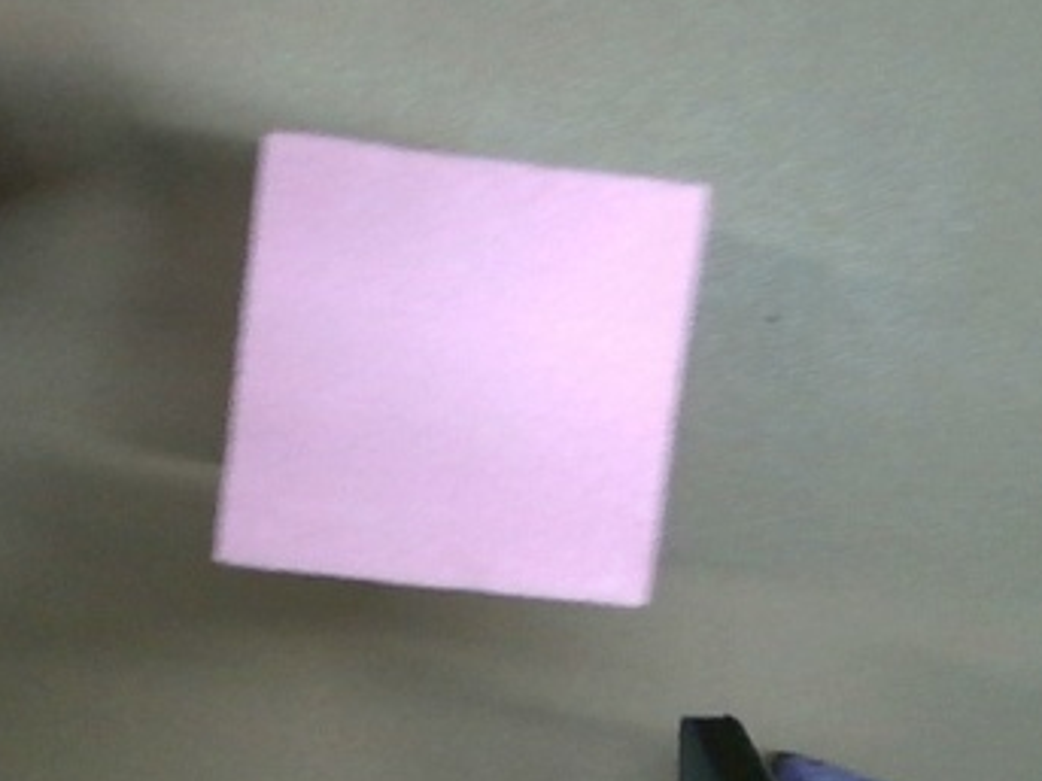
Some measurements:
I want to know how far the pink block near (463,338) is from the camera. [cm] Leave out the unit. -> 16.2
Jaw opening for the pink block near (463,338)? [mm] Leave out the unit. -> 61
